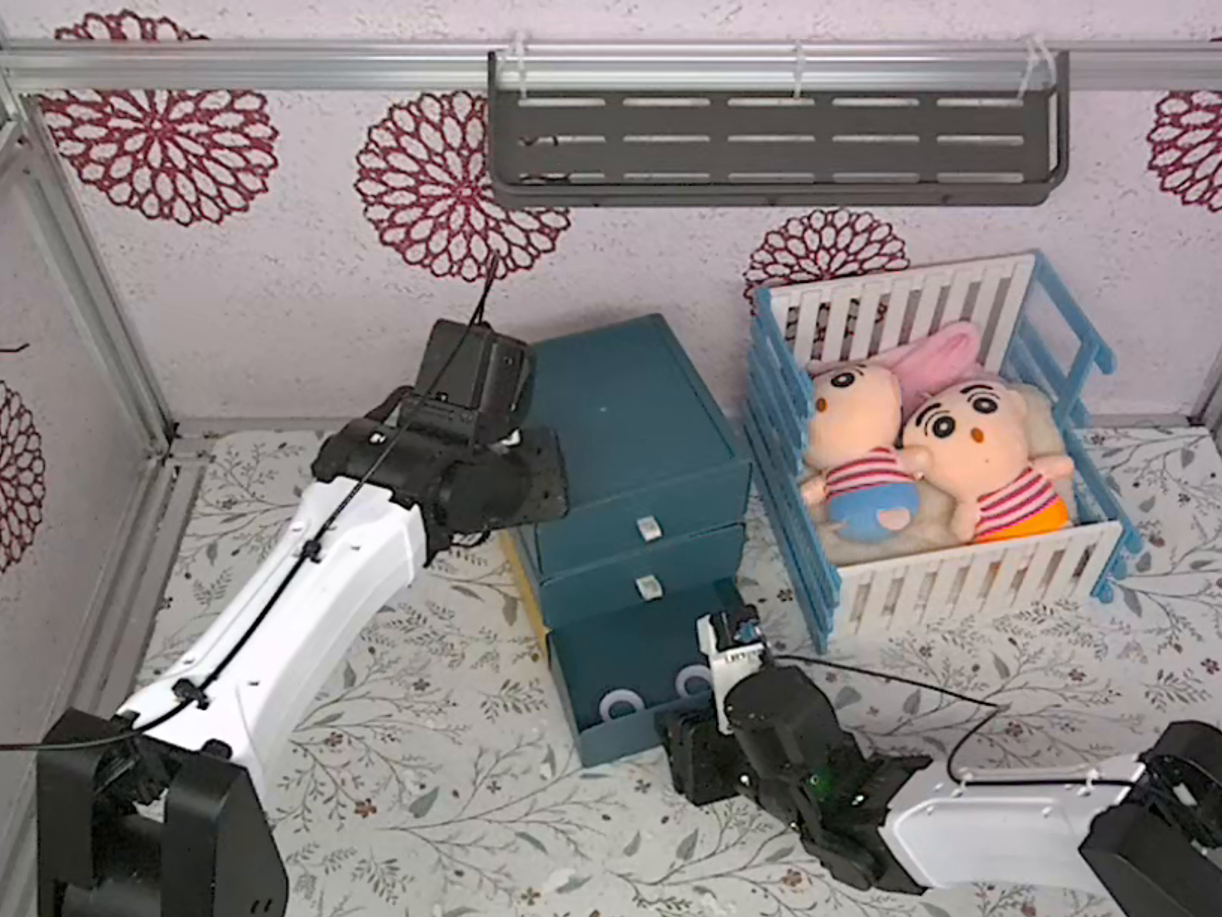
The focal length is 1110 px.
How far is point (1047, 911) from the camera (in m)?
0.90
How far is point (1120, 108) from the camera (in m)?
1.01
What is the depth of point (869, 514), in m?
1.02
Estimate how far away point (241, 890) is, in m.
0.49
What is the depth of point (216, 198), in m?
1.06
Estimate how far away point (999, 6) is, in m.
0.93
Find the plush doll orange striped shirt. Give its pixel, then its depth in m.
(972, 441), 1.025 m
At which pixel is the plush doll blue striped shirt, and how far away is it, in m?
(875, 499), 1.056 m
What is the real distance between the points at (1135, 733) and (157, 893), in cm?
84.0
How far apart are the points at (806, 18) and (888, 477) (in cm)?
40.5
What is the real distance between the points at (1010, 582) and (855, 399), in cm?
22.4
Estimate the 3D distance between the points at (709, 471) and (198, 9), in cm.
57.5
